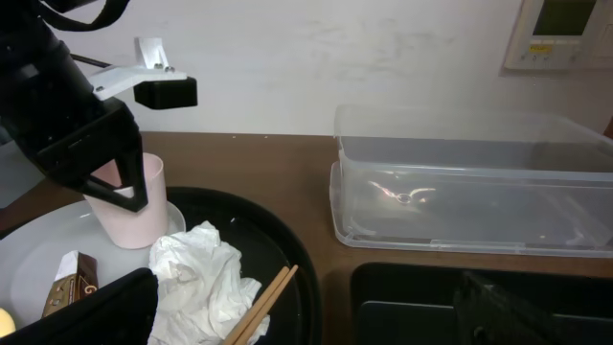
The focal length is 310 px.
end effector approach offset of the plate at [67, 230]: 21.8 centimeters
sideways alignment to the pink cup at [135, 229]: 17.3 centimeters left
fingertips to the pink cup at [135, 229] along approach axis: 19.0 centimeters
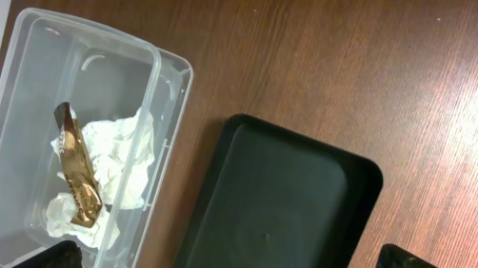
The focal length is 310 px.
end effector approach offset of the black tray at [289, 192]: 25.4 centimeters
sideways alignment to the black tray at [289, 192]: 7.7 centimeters right
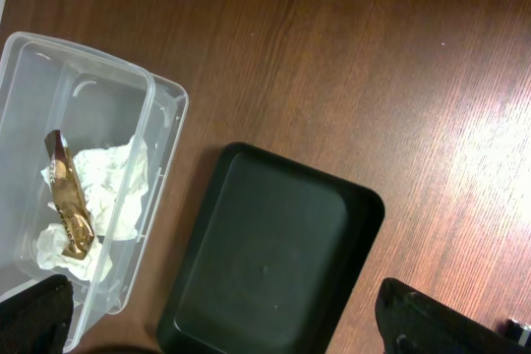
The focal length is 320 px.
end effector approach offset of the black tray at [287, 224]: 25.4 centimeters
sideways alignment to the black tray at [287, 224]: 7.7 centimeters right
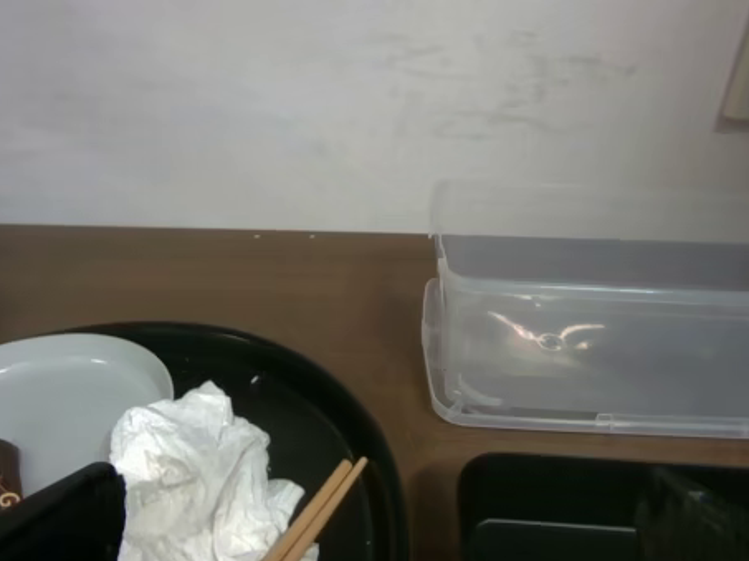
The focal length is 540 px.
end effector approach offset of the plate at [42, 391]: 22.8 centimeters
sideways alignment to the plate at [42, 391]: 22.8 centimeters left
